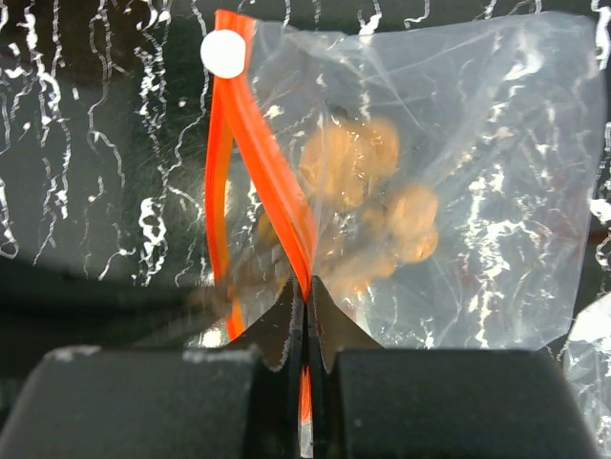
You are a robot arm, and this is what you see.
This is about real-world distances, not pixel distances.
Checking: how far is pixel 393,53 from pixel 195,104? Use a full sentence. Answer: A straight line from pixel 393,53 to pixel 195,104 would be 6.9in long.
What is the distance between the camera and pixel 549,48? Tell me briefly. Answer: Looking through the camera, pixel 549,48 is about 11.3in away.
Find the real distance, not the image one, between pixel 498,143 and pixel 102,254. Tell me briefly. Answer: From pixel 498,143 to pixel 102,254 it is 14.6in.
